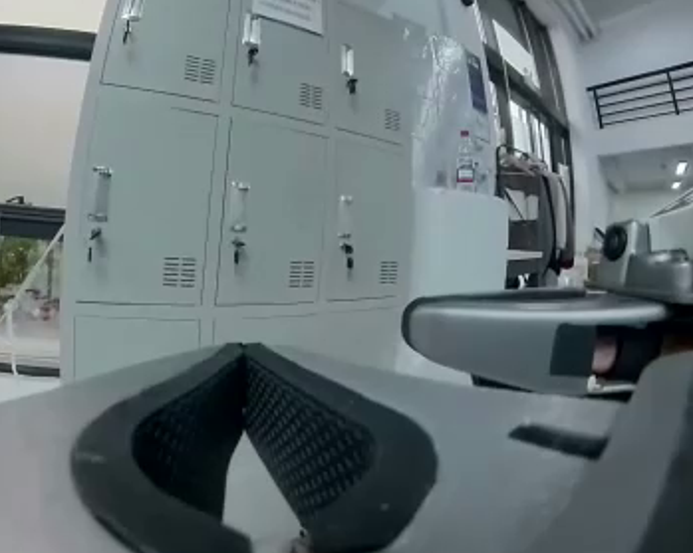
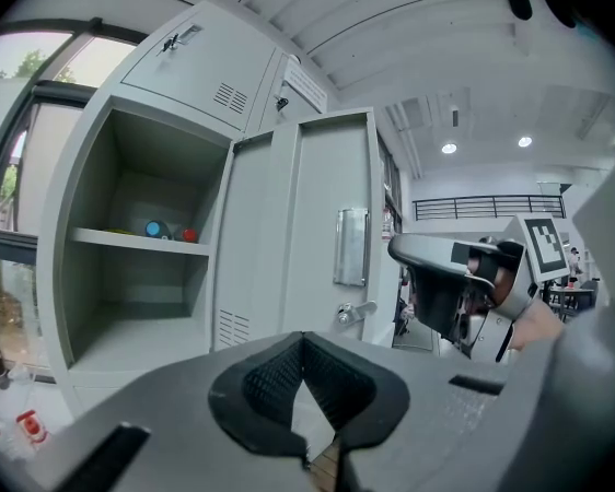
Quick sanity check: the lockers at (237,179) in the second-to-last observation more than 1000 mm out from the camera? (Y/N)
N
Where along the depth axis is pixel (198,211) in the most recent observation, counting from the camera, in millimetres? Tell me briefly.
Approximately 456 mm.
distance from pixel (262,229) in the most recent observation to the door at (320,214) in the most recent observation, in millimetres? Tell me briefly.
It comes to 85 mm.
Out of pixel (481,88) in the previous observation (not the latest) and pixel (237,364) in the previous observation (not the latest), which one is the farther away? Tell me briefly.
Pixel (481,88) in the previous observation (not the latest) is the farther one.
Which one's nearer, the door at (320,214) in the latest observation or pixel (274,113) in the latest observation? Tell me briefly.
The door at (320,214) in the latest observation, by the look of it.
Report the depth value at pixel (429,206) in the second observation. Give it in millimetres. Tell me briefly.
Looks like 5099 mm.
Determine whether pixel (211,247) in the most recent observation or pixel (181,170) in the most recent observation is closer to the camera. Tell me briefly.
It's pixel (211,247) in the most recent observation.
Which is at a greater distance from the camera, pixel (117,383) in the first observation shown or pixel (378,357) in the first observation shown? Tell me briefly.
Pixel (378,357) in the first observation shown is further.
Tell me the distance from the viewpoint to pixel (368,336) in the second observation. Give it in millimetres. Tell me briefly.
The camera is 162 mm from pixel (368,336) in the second observation.
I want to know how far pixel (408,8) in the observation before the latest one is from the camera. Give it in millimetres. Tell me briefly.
The depth is 1481 mm.
